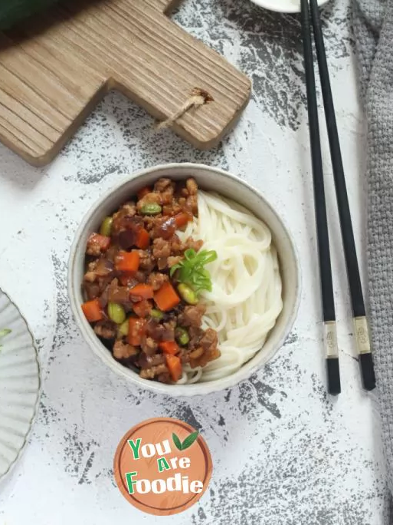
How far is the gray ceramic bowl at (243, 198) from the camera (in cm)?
46.3
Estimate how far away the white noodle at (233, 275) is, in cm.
47.3
